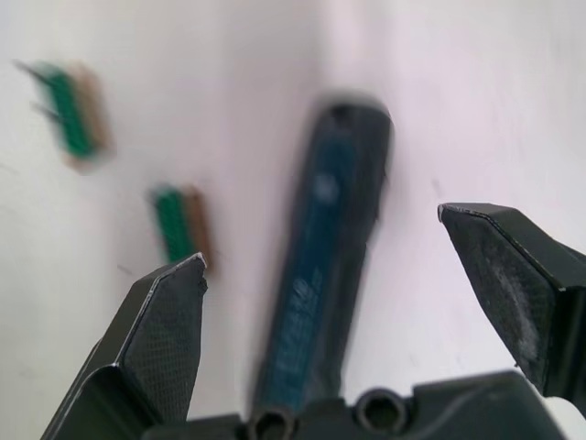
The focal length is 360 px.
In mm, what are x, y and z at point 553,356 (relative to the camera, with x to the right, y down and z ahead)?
(48, 25, 65)

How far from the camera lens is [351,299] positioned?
153 millimetres

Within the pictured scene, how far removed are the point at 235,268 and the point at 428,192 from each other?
3.66 inches

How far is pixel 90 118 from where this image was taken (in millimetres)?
180

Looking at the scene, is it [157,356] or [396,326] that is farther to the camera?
[396,326]

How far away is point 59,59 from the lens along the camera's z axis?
18.6 centimetres

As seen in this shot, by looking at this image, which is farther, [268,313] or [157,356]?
[268,313]

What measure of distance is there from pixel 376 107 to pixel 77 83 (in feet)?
0.489

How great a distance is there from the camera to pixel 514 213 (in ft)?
0.270

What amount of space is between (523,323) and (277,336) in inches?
3.93

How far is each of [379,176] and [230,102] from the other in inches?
3.13

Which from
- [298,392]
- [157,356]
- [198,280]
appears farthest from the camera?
[298,392]

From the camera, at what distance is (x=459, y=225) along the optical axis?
0.097 metres

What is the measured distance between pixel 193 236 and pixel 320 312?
6.8 centimetres

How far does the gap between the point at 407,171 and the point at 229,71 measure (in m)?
0.097

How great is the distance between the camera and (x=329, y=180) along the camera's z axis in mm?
150

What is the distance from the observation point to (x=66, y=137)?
0.179 m

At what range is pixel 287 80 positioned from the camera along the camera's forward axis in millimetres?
167

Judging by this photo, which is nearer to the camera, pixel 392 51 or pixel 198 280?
pixel 198 280

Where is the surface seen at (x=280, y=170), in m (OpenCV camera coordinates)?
(-0.006, -0.022, 0.165)

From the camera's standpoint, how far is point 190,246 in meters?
0.166

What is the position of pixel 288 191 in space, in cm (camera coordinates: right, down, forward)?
(-0.3, -1.3, 16.4)

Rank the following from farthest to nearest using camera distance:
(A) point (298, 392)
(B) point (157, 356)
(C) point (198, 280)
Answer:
(A) point (298, 392) > (C) point (198, 280) > (B) point (157, 356)
